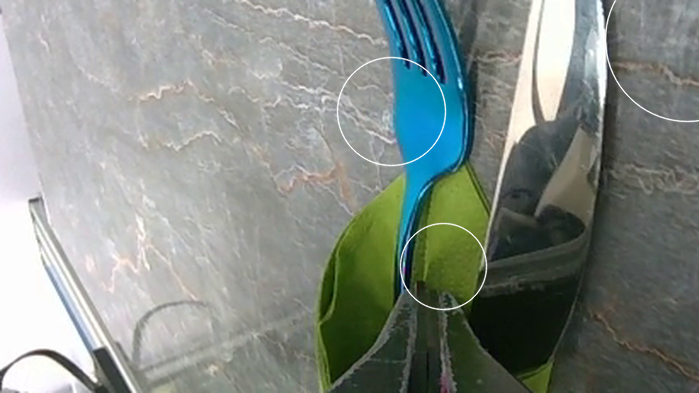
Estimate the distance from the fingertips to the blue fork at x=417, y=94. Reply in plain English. 1.9 inches away.
